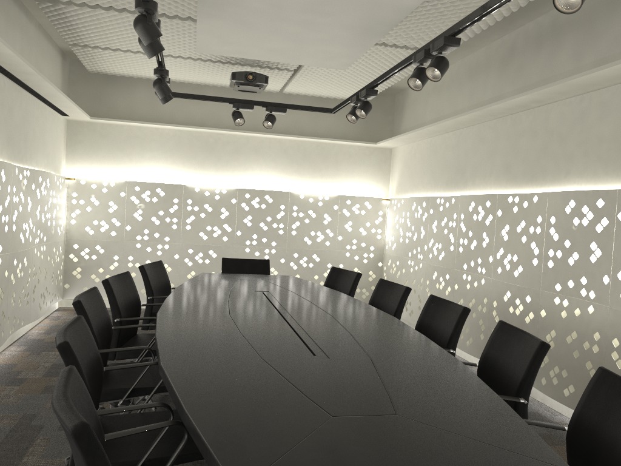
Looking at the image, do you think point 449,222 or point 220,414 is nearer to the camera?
point 220,414

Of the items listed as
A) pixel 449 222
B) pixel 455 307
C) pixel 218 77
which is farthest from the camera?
pixel 218 77

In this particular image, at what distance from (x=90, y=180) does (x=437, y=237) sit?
366 centimetres

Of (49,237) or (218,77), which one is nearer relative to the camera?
(49,237)

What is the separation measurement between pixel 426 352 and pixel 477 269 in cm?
245

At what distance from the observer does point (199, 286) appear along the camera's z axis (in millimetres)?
3554

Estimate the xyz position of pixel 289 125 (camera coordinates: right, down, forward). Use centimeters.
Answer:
(-24, -125, 629)

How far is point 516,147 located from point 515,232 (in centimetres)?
66

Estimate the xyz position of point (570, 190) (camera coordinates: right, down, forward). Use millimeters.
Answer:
(1599, -259, 3302)

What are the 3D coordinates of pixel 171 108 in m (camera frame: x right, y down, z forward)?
(-1.55, -1.39, 6.00)

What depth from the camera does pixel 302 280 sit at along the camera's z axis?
415 cm

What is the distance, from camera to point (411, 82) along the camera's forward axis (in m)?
2.92

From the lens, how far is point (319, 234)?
6.44m

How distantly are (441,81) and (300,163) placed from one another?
1.86 m

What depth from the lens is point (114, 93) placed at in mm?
5861

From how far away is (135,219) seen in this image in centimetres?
584

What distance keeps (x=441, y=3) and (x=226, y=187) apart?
11.1ft

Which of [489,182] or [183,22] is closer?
[183,22]

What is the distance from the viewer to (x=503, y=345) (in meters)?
2.28

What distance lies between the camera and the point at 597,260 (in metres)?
3.09

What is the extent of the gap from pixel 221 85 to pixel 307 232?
1.89 meters

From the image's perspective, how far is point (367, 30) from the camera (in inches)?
111

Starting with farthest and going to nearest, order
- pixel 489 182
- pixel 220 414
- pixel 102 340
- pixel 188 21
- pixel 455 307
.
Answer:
pixel 489 182 → pixel 188 21 → pixel 455 307 → pixel 102 340 → pixel 220 414
